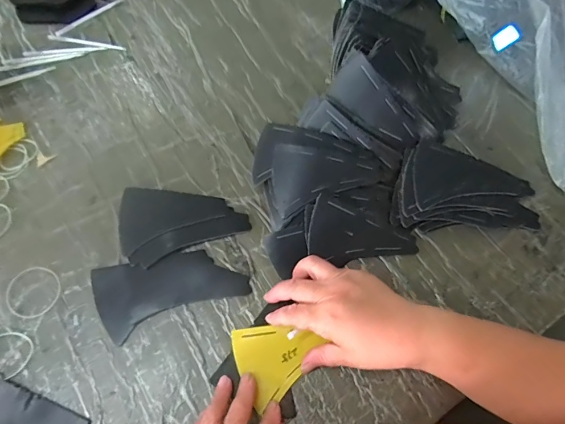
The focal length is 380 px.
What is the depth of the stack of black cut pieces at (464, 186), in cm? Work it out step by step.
Endpoints: (393, 192), (534, 192)
True size ≈ 16.5 cm
Size in pixels = 534 − 393 = 141 px
Distance = focal length × true size ÷ size in pixels = 380 × 16.5 ÷ 141 = 44.5 cm
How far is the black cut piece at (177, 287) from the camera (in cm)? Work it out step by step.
Endpoints: (107, 331), (247, 275)
True size ≈ 16.3 cm
Size in pixels = √((247 − 107)² + (331 − 275)²) = 151 px
Distance = focal length × true size ÷ size in pixels = 380 × 16.3 ÷ 151 = 41.0 cm
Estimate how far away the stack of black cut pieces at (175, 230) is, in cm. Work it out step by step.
Endpoints: (118, 217), (251, 229)
True size ≈ 15.4 cm
Size in pixels = √((251 − 118)² + (229 − 217)²) = 134 px
Distance = focal length × true size ÷ size in pixels = 380 × 15.4 ÷ 134 = 43.7 cm
